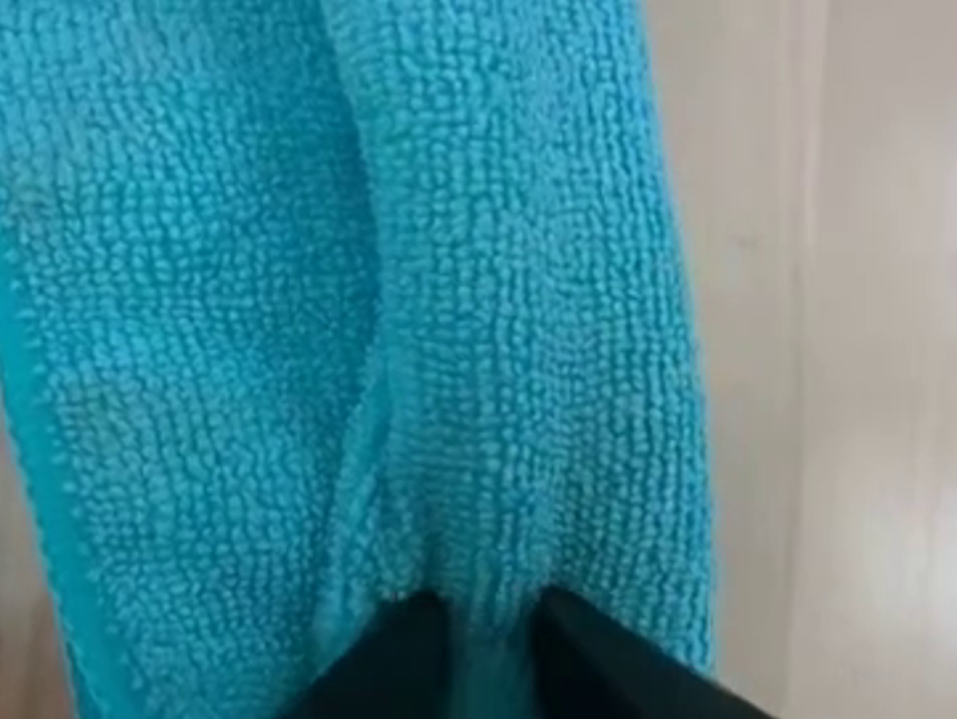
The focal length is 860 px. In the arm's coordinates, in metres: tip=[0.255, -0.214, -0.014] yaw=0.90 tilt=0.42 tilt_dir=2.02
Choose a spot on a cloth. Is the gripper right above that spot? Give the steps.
Cloth: pixel (491, 648)
Going straight down, the gripper lands at: (479, 633)
Error right in the picture ≈ -0.001 m
Error up in the picture ≈ 0.000 m
Picture right, in the arm's axes = (cos(yaw), sin(yaw)) = (cos(0.90), sin(0.90)) = (0.622, 0.783)
Picture up, in the arm's axes = (-sin(yaw), cos(yaw)) = (-0.783, 0.622)
Move = error right × picture right + error up × picture up = -0.001 × (0.622, 0.783) + 0.000 × (-0.783, 0.622) = (-0.001, -0.001) m
New position = tip + move = (0.255, -0.214) + (-0.001, -0.001) = (0.254, -0.215) m
Distance to move = √((-0.001)² + (-0.001)²) = 0.001 m
Lined up (within 0.02 m)? 0.001 < 0.02, so yes
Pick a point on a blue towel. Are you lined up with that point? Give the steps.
Blue towel: pixel (478, 539)
Going straight down, the gripper lands at: (479, 633)
Error right in the picture ≈ -0.004 m
Error up in the picture ≈ 0.013 m
Picture right, in the arm's axes = (cos(yaw), sin(yaw)) = (cos(0.90), sin(0.90)) = (0.622, 0.783)
Picture up, in the arm's axes = (-sin(yaw), cos(yaw)) = (-0.783, 0.622)
Move = error right × picture right + error up × picture up = -0.004 × (0.622, 0.783) + 0.013 × (-0.783, 0.622) = (-0.013, 0.005) m
New position = tip + move = (0.255, -0.214) + (-0.013, 0.005) = (0.242, -0.209) m
Distance to move = √((-0.013)² + 0.005²) = 0.014 m
Lined up (within 0.02 m)? 0.014 < 0.02, so yes
